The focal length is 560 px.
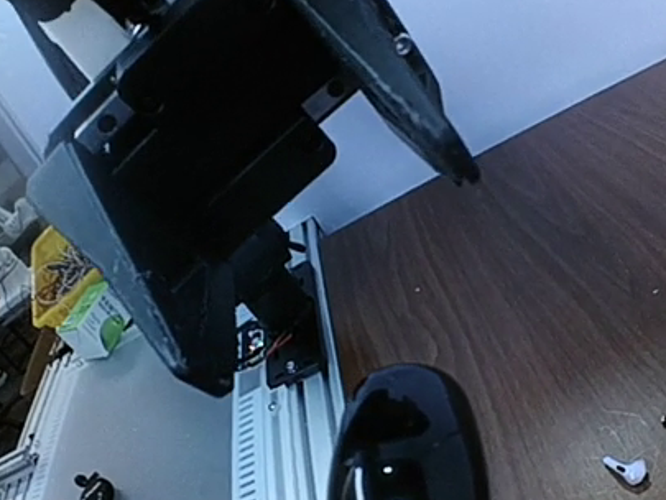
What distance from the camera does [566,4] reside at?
68.3 centimetres

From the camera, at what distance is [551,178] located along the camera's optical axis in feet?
1.976

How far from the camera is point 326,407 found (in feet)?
1.686

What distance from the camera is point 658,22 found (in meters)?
0.701

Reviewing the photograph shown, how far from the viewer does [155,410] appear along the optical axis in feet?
2.147

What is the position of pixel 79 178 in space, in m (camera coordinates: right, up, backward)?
(-0.062, 0.017, -0.126)

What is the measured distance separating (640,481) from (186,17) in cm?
35.3

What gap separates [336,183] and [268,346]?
26.5 centimetres

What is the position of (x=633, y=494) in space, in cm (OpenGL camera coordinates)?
(19.0, -15.9, -29.9)

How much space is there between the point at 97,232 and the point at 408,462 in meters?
0.085

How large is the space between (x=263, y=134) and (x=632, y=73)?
2.580 ft

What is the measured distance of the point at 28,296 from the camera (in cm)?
125.4

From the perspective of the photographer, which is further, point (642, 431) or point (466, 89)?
point (466, 89)

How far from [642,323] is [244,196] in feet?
1.188

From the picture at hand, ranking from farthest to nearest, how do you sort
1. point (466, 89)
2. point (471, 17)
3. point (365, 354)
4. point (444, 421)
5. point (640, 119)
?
point (466, 89) → point (471, 17) → point (640, 119) → point (365, 354) → point (444, 421)

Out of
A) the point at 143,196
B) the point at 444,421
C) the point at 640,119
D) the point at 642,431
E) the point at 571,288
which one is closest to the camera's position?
the point at 444,421

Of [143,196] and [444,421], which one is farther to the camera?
[143,196]

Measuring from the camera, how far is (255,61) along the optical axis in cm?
14.6

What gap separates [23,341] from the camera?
10.405 feet

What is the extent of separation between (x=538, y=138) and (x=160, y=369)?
58.8cm

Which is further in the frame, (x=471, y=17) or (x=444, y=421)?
(x=471, y=17)

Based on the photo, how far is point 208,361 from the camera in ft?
0.359

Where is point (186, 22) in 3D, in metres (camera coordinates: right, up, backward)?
(-0.038, 0.057, -0.131)
